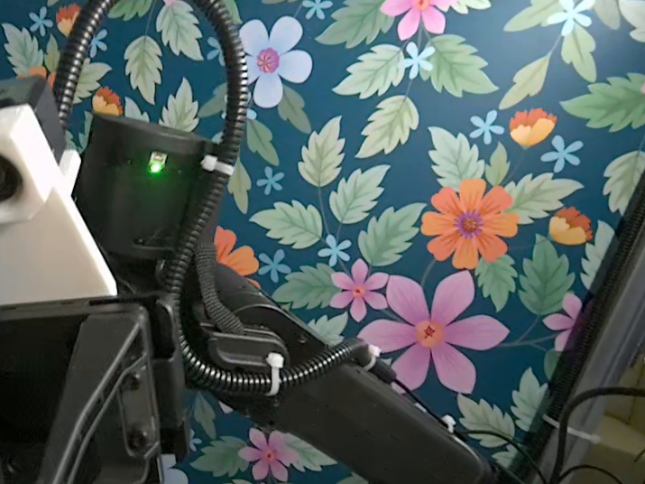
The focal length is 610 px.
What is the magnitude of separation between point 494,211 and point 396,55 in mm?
181

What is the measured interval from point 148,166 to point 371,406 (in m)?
0.207

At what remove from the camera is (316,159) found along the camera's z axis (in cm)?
70.2

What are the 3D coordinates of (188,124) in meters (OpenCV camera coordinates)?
(-0.153, -0.127, 0.688)

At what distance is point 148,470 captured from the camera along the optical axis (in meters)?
0.219

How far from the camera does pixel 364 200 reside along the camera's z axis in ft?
2.336

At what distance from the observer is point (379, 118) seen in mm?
697

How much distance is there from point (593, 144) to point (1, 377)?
2.085ft

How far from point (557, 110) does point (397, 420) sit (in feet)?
1.309

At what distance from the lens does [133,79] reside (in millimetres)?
677

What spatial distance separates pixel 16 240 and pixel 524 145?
588 millimetres

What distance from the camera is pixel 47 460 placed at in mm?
171

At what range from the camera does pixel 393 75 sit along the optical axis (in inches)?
27.12

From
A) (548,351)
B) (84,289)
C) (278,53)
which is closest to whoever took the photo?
(84,289)

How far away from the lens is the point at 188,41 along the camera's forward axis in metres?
0.674

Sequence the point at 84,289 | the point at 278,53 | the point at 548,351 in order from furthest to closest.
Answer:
the point at 548,351, the point at 278,53, the point at 84,289

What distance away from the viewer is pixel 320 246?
2.360 feet

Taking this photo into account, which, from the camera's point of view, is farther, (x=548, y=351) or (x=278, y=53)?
(x=548, y=351)

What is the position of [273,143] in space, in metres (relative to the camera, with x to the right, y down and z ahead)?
(-0.058, -0.102, 0.696)

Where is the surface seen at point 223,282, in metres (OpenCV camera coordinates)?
(-0.055, 0.021, 0.338)

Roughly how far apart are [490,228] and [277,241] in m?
0.212

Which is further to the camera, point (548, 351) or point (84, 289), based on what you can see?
point (548, 351)
